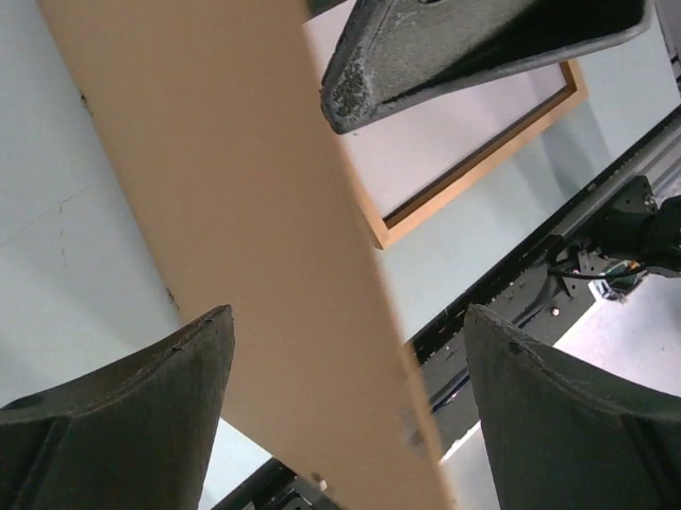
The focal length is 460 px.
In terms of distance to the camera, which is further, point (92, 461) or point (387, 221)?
point (387, 221)

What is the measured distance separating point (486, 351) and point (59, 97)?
0.389 m

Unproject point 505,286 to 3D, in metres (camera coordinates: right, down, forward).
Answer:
(0.205, 0.039, 0.563)

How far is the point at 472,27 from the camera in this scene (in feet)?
0.361

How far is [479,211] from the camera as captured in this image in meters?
0.536

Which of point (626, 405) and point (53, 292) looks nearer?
point (626, 405)

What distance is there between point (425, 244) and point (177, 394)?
434 mm

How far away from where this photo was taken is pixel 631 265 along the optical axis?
0.598 metres

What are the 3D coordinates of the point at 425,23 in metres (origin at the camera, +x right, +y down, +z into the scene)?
(0.020, -0.054, 0.107)

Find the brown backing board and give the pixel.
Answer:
(260, 243)

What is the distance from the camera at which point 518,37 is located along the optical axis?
0.113 m

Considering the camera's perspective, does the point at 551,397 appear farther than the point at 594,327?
No

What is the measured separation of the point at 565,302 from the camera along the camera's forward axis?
1.971 ft

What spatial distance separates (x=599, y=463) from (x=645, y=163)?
0.705 meters

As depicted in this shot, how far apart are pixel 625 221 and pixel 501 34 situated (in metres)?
0.564

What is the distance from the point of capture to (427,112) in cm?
48.4

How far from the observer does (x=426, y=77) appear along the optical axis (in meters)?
0.115

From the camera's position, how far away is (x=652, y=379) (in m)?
0.696
